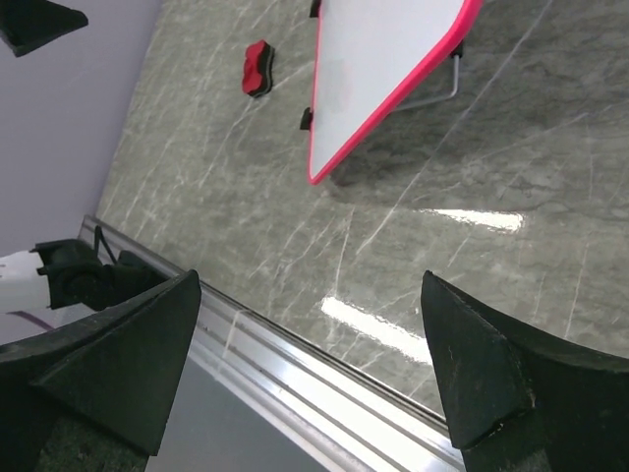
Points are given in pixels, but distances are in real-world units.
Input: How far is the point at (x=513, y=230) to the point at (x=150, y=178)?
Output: 579 mm
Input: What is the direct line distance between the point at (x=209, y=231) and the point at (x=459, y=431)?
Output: 478 mm
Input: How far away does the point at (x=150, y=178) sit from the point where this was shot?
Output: 663 mm
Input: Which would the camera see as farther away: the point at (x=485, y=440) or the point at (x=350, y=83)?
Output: The point at (x=350, y=83)
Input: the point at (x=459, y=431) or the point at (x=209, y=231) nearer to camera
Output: The point at (x=459, y=431)
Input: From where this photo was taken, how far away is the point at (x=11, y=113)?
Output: 650 mm
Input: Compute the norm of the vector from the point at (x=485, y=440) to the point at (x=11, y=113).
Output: 837 mm
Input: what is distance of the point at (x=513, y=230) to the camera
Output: 311 mm
